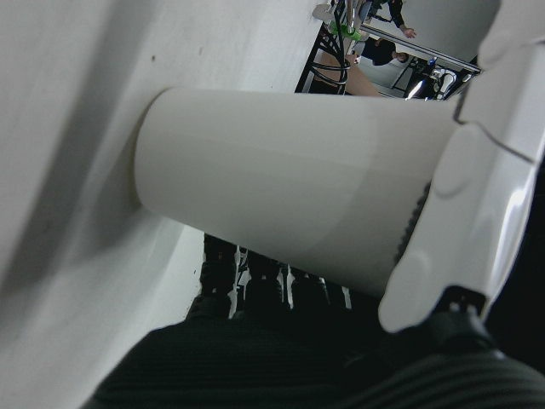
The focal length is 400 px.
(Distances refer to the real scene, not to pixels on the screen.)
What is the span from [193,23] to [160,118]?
0.046 m

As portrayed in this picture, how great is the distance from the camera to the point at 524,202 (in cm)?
7.4

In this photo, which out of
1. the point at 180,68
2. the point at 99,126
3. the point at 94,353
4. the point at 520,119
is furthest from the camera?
the point at 94,353

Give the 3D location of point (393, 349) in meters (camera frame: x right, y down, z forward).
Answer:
(0.023, 0.027, 0.075)

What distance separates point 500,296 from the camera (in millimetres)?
96

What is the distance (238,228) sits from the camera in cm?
13.6

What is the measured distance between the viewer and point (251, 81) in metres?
0.282

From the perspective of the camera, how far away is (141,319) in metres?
0.249

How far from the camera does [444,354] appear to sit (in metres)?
0.067

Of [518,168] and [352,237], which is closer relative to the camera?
[518,168]

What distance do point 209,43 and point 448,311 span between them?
0.158 m

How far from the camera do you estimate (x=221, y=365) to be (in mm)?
80

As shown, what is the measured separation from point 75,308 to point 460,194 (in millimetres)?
147

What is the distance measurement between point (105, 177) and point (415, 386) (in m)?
0.119

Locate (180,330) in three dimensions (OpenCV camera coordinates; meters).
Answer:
(-0.021, 0.028, 0.091)

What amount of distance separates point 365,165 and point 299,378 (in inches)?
2.34

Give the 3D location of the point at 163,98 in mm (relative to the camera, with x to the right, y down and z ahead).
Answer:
(-42, -41, 150)

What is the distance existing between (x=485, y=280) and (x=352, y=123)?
60 millimetres

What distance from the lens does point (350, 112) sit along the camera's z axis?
120mm

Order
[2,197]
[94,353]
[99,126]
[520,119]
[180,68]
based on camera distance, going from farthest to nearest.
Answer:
1. [94,353]
2. [180,68]
3. [99,126]
4. [2,197]
5. [520,119]

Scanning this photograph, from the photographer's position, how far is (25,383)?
142 millimetres

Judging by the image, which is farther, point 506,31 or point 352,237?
point 352,237

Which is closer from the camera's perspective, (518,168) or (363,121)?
(518,168)
